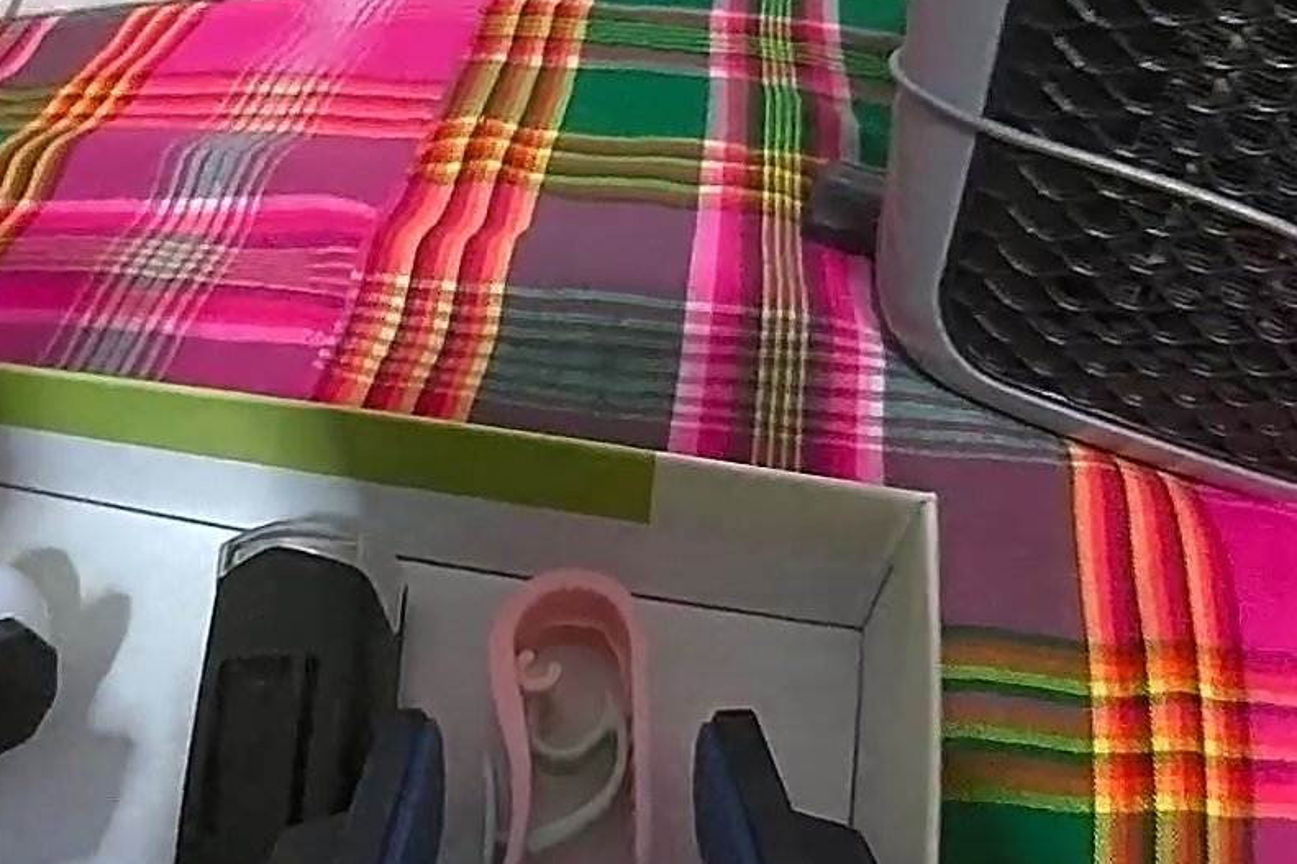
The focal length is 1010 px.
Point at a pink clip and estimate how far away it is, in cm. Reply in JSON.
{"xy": [569, 612], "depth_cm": 13.7}
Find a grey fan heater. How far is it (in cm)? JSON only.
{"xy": [1243, 71], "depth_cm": 10.5}
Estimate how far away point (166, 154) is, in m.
0.237
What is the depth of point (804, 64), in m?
0.258
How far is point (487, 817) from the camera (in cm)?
13.1
